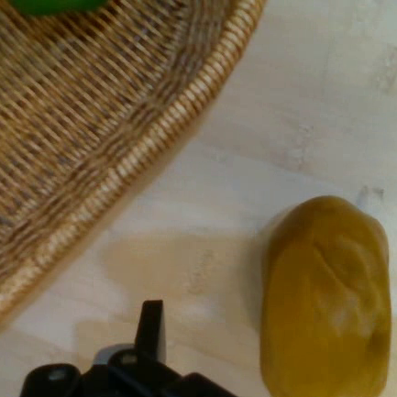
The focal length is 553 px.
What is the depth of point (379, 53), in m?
0.27
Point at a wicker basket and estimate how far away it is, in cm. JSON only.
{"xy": [26, 165], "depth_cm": 28.3}
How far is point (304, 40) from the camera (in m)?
0.27
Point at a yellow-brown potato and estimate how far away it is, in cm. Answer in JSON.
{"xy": [326, 297], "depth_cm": 20.7}
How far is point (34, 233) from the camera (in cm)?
27.5
